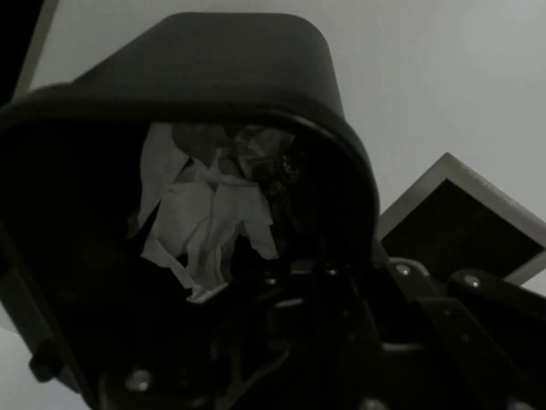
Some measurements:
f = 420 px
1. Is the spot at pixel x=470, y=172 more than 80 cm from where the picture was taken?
nope
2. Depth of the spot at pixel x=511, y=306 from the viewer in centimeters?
11.0 cm
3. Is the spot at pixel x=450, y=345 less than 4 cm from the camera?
nope
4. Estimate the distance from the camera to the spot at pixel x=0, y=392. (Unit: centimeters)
50.6 cm
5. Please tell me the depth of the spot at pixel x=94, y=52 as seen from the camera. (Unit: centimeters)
31.9 cm
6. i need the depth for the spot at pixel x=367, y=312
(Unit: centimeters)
10.0 cm
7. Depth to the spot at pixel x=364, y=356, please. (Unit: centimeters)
8.4 cm
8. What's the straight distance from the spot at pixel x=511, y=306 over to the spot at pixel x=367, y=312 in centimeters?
4.1 cm
